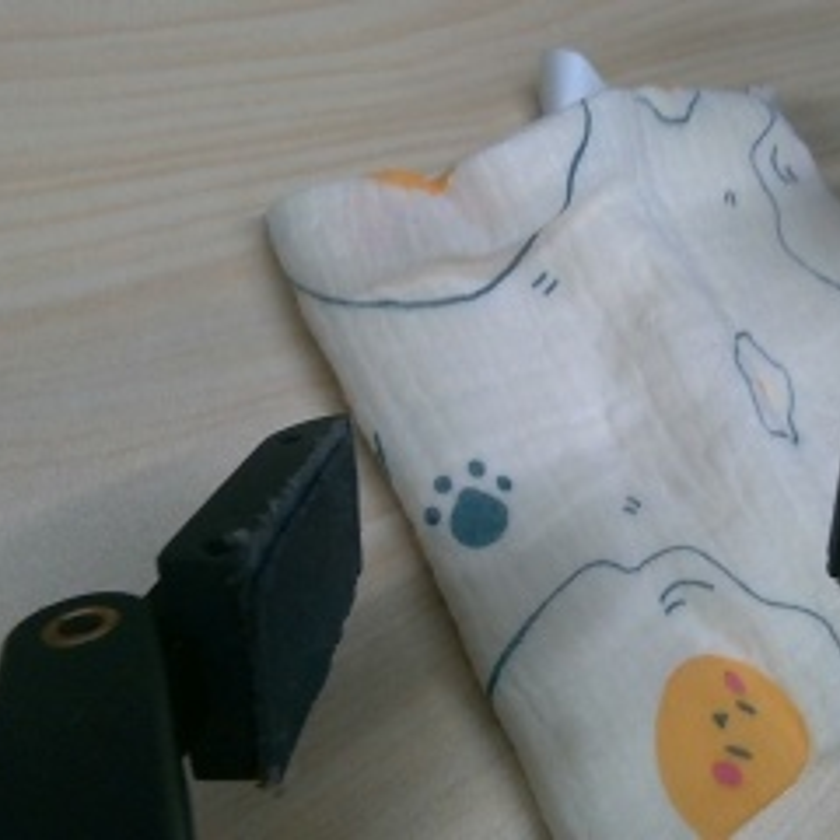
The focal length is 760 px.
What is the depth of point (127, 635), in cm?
6.3
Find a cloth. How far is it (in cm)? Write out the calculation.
Position in the image: (607, 309)
Opposite edges: (533, 124), (832, 746)
Size in pixels = sqrt((832 - 533)^2 + (746 - 124)^2) = 690 px
True size: about 13.8 cm
Depth = focal length * true size / size in pixels = 760 * 13.8 / 690 = 15.2 cm
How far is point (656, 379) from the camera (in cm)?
15.7
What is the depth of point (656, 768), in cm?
12.7
